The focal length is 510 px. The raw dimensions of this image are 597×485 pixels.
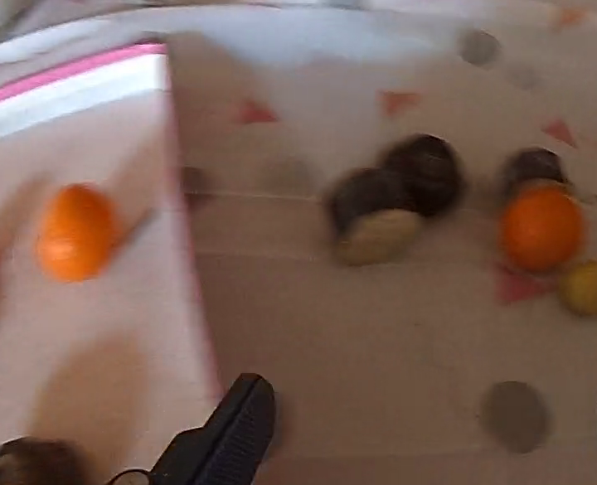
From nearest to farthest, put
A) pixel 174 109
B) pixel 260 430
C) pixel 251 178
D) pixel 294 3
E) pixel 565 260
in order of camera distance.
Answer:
pixel 260 430 → pixel 565 260 → pixel 251 178 → pixel 174 109 → pixel 294 3

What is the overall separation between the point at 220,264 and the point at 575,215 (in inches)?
6.19

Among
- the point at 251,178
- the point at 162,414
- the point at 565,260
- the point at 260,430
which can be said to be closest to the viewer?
the point at 260,430

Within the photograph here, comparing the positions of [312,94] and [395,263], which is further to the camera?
[312,94]

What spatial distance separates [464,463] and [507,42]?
0.905 ft

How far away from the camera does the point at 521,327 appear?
201mm

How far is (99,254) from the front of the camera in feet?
0.656

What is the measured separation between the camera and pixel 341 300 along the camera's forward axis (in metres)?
0.212

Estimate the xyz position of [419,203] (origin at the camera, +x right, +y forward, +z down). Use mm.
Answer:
(55, 226, -18)

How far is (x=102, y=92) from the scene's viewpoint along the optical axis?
0.283 metres

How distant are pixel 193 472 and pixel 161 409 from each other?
10.9 centimetres

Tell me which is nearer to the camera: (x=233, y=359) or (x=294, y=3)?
(x=233, y=359)

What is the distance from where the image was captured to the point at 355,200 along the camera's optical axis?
0.675 feet

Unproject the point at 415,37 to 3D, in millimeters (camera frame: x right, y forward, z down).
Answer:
(72, 313, -136)

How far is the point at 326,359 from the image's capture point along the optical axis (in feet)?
0.644

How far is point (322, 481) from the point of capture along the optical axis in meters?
0.167

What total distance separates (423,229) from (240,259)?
0.280 ft

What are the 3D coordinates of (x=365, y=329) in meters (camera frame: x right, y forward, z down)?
(0.026, 0.204, 0.035)

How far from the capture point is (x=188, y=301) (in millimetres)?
178

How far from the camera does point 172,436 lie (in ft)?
0.577

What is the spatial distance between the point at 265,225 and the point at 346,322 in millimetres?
61

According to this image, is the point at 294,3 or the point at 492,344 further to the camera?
the point at 294,3

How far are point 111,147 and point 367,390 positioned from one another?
18.4 cm
